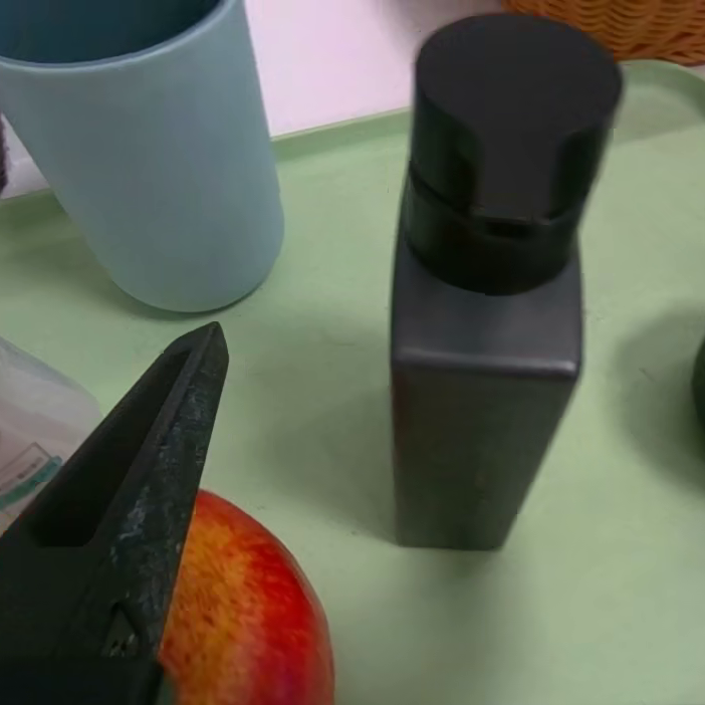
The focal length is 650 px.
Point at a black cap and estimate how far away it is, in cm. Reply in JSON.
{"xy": [516, 76], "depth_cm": 10.2}
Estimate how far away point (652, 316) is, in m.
0.244
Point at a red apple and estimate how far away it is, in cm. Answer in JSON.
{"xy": [244, 659], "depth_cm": 11.8}
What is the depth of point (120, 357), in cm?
23.4
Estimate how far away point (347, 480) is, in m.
0.209
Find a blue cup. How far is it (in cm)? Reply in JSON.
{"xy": [120, 76], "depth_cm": 14.9}
